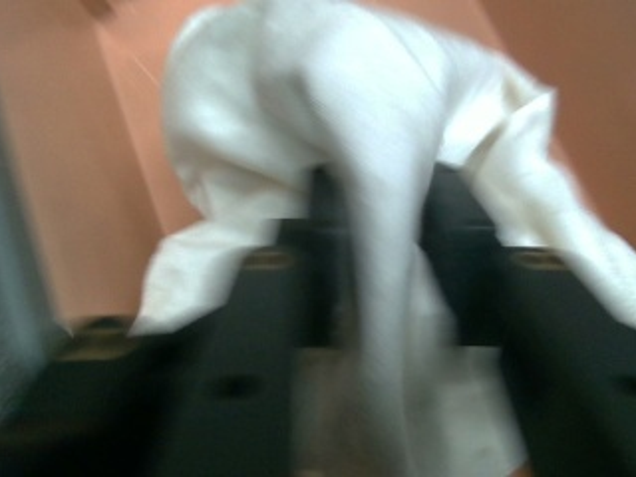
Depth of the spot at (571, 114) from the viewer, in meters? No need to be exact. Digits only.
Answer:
0.17
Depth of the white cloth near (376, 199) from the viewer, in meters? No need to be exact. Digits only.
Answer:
0.08
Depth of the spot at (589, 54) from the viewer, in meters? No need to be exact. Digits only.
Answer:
0.15
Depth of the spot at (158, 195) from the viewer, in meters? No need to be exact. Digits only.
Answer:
0.18
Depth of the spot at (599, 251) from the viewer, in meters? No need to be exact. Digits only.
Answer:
0.09
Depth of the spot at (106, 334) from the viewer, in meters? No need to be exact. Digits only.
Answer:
0.07
